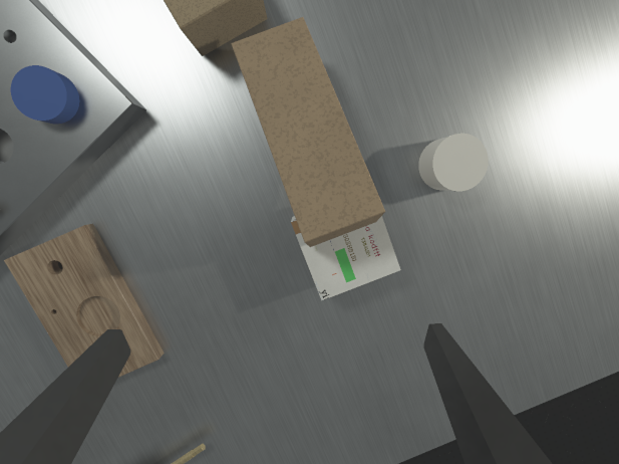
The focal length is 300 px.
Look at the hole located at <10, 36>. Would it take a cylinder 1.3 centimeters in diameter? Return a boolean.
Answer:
False
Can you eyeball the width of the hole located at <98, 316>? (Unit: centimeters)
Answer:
3.4
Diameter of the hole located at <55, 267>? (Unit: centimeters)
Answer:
1.2
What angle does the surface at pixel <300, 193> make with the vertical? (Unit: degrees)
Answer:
73
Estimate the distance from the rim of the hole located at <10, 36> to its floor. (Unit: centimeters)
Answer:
0.6
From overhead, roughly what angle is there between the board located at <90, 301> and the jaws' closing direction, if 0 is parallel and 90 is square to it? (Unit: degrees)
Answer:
67
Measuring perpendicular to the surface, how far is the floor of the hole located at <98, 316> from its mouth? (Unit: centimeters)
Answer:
0.4
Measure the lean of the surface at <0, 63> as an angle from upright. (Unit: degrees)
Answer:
90
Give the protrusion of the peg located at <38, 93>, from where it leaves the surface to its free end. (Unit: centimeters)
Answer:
1.2
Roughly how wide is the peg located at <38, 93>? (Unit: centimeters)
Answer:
3.5
